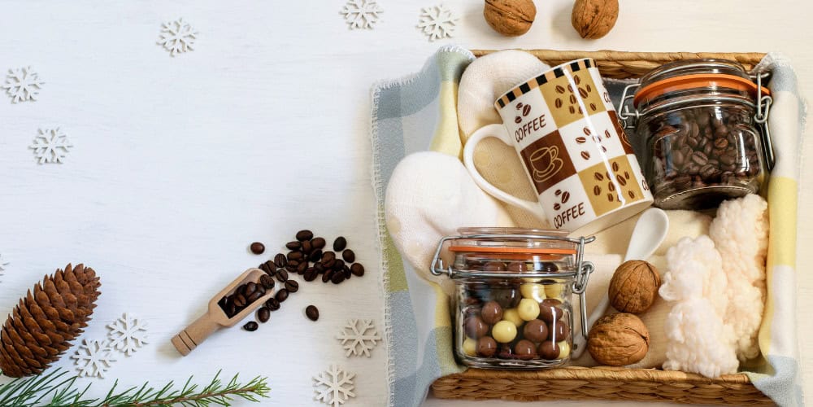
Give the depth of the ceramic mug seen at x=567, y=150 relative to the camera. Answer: Approximately 81.7 centimeters.
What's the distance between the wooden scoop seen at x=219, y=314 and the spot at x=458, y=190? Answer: 21.1 centimeters or so.
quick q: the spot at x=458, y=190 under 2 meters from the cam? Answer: Yes
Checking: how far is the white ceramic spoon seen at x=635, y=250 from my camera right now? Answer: 83.5 centimeters.
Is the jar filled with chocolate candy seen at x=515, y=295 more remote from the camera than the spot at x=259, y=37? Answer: No
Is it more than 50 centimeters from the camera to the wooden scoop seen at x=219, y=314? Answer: Yes
